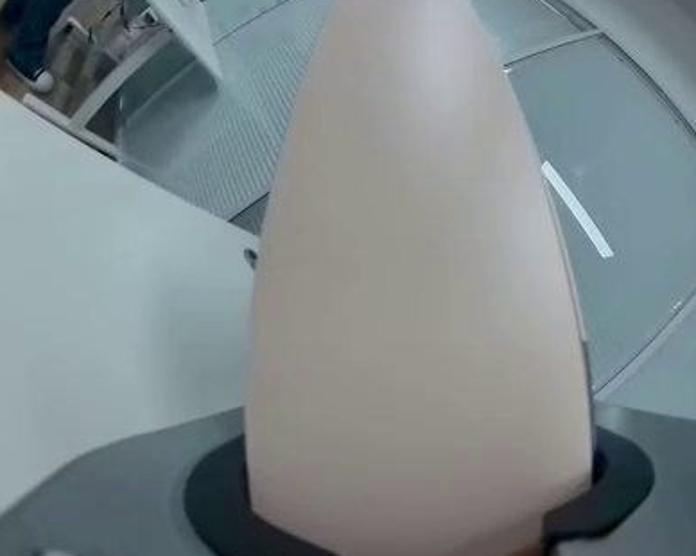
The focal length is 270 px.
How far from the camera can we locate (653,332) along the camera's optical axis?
0.478 m

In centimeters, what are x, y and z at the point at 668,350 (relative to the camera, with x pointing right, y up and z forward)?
(95.7, -25.9, 45.4)

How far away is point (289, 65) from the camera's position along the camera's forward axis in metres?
0.991

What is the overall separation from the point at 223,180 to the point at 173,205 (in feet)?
2.208

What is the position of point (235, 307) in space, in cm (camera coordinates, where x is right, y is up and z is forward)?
(-17.3, -4.6, 42.3)

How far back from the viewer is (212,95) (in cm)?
111.5

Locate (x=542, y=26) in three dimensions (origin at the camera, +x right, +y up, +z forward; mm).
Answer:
(748, 1092, 669)

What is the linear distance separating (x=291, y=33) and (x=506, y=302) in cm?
154.4

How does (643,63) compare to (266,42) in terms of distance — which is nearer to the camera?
(643,63)

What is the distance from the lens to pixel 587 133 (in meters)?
0.592

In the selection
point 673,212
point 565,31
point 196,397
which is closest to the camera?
point 196,397

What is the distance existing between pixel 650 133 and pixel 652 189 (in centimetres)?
25.2

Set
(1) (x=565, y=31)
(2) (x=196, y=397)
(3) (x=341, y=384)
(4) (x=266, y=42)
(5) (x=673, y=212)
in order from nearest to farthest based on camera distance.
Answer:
(3) (x=341, y=384) → (2) (x=196, y=397) → (5) (x=673, y=212) → (1) (x=565, y=31) → (4) (x=266, y=42)

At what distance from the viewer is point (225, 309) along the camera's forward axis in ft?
1.308

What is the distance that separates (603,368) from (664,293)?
0.332 m

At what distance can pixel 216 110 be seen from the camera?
1.086m

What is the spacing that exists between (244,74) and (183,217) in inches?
42.09

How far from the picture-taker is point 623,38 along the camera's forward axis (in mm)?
523

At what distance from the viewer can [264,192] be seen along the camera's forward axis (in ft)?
3.026

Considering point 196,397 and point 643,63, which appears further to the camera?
point 643,63

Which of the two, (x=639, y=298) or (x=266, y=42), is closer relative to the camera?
(x=639, y=298)

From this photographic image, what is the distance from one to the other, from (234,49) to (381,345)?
1710mm

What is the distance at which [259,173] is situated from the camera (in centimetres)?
94.4
